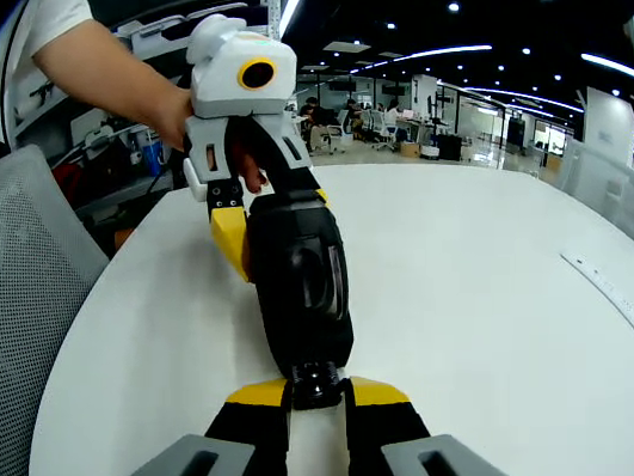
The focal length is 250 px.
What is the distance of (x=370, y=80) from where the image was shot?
207.63 inches

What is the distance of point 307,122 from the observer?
4199 mm

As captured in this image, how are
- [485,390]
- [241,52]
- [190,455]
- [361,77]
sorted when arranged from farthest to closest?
[361,77] > [241,52] > [485,390] > [190,455]

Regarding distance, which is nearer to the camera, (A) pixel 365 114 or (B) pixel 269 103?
(B) pixel 269 103

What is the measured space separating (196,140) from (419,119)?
17.604 ft

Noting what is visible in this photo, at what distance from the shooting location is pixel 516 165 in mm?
3873

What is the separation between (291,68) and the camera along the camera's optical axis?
151 mm

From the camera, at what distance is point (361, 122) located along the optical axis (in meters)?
4.926

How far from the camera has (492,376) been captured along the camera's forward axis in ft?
0.371

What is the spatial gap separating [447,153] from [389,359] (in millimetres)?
4851

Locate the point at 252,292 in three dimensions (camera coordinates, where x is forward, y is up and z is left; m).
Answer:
(0.195, -0.043, 0.052)

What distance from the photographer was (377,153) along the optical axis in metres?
4.318

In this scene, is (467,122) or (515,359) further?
(467,122)

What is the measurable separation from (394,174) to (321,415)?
488 mm

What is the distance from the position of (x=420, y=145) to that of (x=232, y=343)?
4703 mm

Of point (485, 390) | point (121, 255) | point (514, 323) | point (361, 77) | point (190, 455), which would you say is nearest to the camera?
point (190, 455)

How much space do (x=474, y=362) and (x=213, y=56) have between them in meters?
0.262

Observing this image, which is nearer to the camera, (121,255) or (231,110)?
(231,110)

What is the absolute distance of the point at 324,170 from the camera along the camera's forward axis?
0.526m

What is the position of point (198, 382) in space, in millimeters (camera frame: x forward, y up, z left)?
(121, -84, 70)

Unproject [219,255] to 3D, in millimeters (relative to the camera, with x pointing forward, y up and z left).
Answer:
(245, -17, 100)

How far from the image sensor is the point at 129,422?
86mm

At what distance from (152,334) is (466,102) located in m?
6.711
